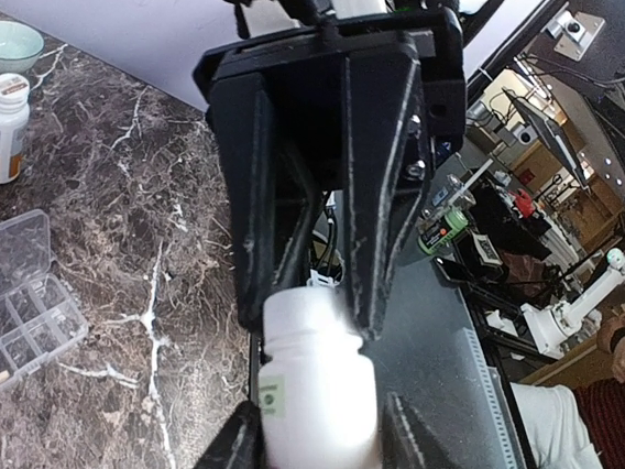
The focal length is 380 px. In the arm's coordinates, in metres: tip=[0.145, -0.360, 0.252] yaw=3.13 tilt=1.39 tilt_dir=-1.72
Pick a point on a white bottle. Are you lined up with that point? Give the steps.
White bottle: pixel (309, 384)
Going straight down, the gripper lands at: (325, 415)
Gap right in the picture ≈ -0.017 m
Gap up in the picture ≈ -0.002 m
Picture right, in the arm's axes = (cos(yaw), sin(yaw)) = (cos(3.13), sin(3.13)) = (-1.000, 0.012)
Picture up, in the arm's axes = (-sin(yaw), cos(yaw)) = (-0.012, -1.000)
Move = gap right × picture right + gap up × picture up = -0.017 × (-1.000, 0.012) + (-0.002) × (-0.012, -1.000) = (0.017, 0.002) m
Target = tip + move = (0.145, -0.360) + (0.017, 0.002) = (0.162, -0.358) m
Distance to move = √(0.017² + 0.002²) = 0.017 m
Lined up (within 0.02 m)? 0.017 < 0.02, so yes
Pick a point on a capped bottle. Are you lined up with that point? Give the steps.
Capped bottle: pixel (3, 127)
Going straight down, the gripper lands at: (325, 415)
Gap right in the picture ≈ -0.240 m
Gap up in the picture ≈ 0.211 m
Picture right, in the arm's axes = (cos(yaw), sin(yaw)) = (cos(3.13), sin(3.13)) = (-1.000, 0.012)
Picture up, in the arm's axes = (-sin(yaw), cos(yaw)) = (-0.012, -1.000)
Move = gap right × picture right + gap up × picture up = -0.240 × (-1.000, 0.012) + 0.211 × (-0.012, -1.000) = (0.237, -0.214) m
Target = tip + move = (0.145, -0.360) + (0.237, -0.214) = (0.382, -0.574) m
Distance to move = √(0.237² + (-0.214)²) = 0.319 m
Lined up (within 0.02 m)? 0.319 ≥ 0.02, so no
